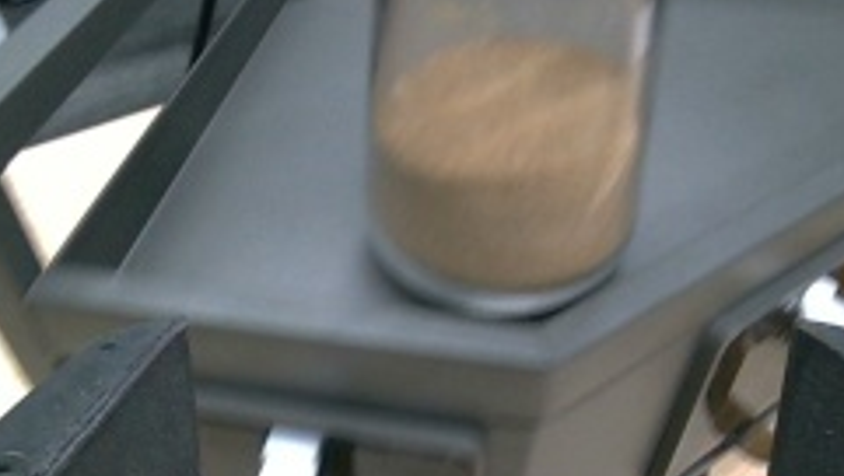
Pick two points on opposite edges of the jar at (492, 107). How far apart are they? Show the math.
Physical size ≈ 6.2 cm
Opposite edges: (373, 101), (646, 115)
Size in pixels = √((646 − 373)² + (115 − 101)²) = 273 px
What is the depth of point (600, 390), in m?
0.163
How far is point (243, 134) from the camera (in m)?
0.242
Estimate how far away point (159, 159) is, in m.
0.219
